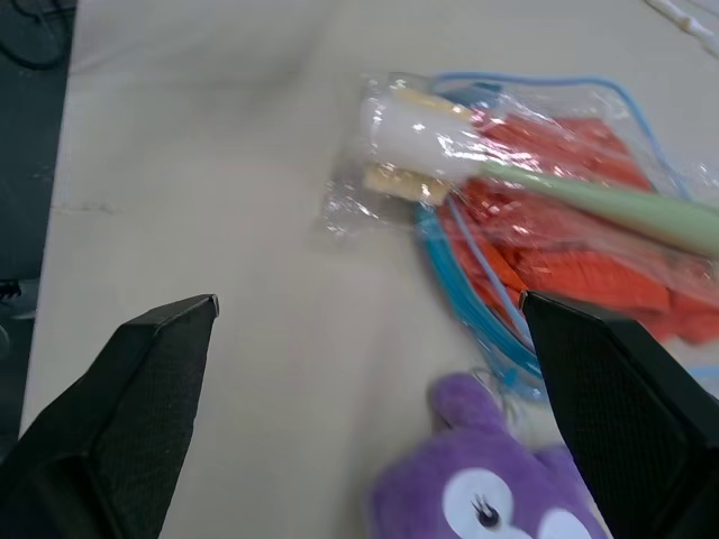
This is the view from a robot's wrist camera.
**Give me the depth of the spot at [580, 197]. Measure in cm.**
25.6 centimetres

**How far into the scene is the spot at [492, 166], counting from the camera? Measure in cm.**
25.0 centimetres

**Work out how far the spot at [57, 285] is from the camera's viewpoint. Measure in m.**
0.244 metres

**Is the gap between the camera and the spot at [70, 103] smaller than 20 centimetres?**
no

